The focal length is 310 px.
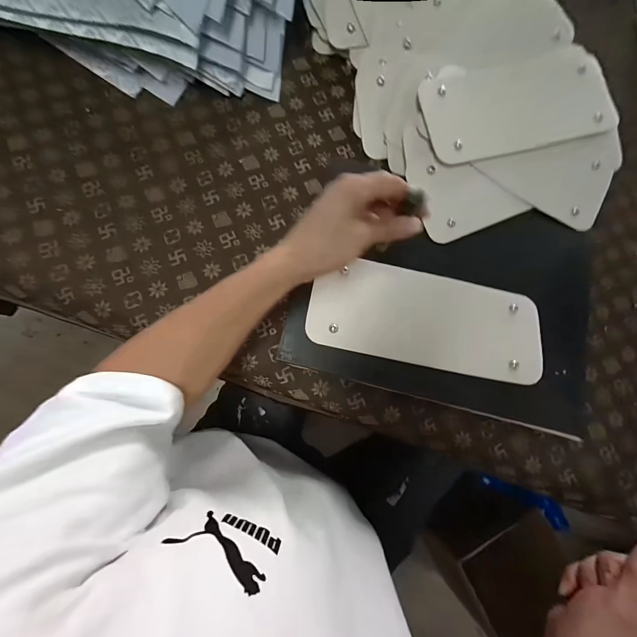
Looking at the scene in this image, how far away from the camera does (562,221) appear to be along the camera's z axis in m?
0.458

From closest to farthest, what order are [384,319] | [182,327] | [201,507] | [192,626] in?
[192,626]
[201,507]
[182,327]
[384,319]

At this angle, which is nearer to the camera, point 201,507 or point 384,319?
point 201,507

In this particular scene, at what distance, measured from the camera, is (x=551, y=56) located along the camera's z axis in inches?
17.53

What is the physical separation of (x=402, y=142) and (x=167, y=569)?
1.644ft

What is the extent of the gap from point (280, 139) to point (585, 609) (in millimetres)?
608

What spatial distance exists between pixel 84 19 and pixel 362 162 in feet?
1.236

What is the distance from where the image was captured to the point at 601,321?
1.428 ft

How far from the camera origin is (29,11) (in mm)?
381

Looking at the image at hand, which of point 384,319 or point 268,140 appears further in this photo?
point 268,140

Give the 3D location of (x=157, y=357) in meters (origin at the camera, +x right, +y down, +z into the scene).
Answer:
(-0.137, 0.033, 0.267)

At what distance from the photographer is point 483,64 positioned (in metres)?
0.442

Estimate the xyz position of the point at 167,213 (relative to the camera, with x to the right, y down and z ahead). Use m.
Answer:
(-0.199, -0.138, 0.412)

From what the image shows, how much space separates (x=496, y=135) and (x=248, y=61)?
35.0 centimetres

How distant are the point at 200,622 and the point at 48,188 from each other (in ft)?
1.634

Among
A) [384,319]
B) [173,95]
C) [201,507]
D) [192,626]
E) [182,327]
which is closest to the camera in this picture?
[192,626]

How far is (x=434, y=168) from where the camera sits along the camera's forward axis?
425 millimetres

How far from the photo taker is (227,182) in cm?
42.6

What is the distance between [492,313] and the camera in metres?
0.414

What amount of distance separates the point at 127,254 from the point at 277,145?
0.251m

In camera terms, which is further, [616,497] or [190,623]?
[616,497]

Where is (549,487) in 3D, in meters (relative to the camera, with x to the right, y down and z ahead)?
(0.291, 0.212, 0.396)

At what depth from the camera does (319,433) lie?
0.769 metres
